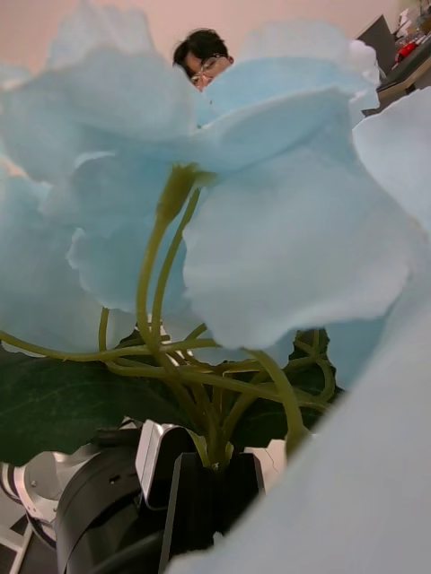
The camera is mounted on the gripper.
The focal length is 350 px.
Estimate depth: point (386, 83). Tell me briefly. Looks like 1.55 metres.
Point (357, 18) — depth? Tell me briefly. Looks like 2.09 metres.
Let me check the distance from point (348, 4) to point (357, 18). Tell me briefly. Just about 0.09 metres.
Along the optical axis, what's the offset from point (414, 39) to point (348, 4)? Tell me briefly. About 0.33 metres further away.
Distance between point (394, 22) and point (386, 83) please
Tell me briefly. Roughly 0.96 metres in a straight line.
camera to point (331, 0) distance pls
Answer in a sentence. The camera is 2.05 metres from point (331, 0).
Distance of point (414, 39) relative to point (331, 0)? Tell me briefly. ~0.63 metres
